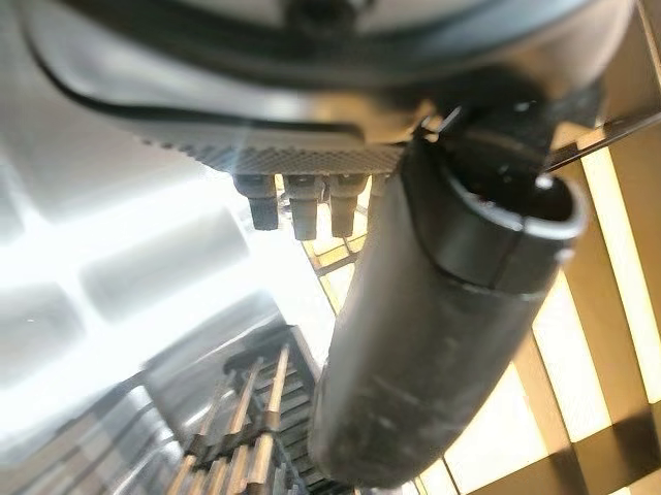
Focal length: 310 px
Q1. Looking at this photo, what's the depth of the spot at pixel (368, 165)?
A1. Approx. 7.7 cm.

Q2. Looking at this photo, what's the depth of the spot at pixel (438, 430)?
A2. Approx. 6.6 cm.

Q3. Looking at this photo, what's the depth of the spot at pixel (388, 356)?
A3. Approx. 6.0 cm.

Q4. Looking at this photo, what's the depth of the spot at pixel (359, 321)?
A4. Approx. 6.4 cm.

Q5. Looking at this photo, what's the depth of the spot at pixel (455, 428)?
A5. Approx. 6.7 cm.

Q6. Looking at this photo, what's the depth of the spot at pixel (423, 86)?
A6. Approx. 4.6 cm.

